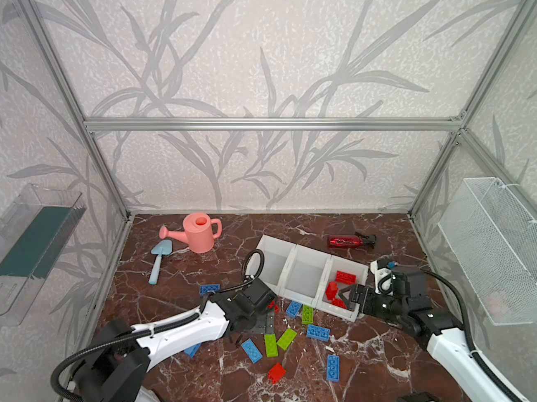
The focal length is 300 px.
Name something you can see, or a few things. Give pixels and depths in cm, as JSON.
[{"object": "blue lego", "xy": [333, 363], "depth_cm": 83.6}, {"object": "red lego", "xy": [277, 371], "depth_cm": 81.4}, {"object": "blue lego", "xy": [313, 331], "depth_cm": 89.8}, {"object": "pink watering can", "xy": [200, 231], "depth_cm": 102.6}, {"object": "green lego centre tilted", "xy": [285, 338], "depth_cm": 89.3}, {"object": "white wire basket", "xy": [521, 273], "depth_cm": 63.0}]
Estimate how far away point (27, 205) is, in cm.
76.2
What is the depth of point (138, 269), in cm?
106.0
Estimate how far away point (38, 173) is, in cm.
80.0
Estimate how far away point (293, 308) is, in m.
0.943
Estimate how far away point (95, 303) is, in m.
1.024
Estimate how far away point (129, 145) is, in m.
1.038
